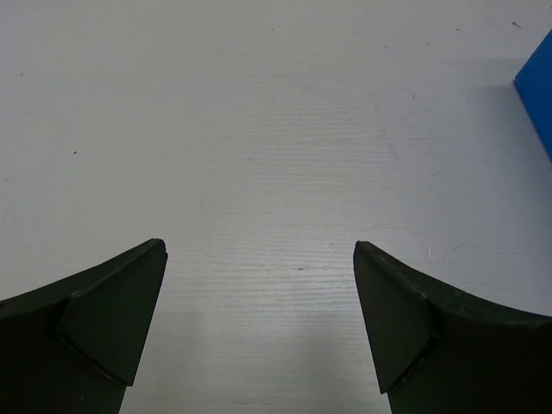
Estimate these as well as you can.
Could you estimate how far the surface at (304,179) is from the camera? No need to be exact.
24 centimeters

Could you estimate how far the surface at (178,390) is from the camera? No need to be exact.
18 centimeters

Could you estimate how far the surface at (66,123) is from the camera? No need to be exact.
27 centimeters

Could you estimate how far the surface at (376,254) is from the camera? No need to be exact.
12 centimeters

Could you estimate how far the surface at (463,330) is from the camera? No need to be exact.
6 centimeters

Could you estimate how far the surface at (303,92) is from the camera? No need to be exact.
28 centimeters

